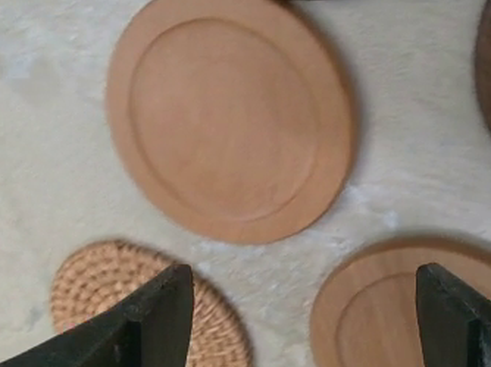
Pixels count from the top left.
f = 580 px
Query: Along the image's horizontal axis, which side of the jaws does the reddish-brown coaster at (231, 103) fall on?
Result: Left
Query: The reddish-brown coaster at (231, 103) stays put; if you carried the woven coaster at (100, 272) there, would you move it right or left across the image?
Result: Right
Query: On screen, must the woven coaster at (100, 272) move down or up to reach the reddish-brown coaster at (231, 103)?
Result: Up
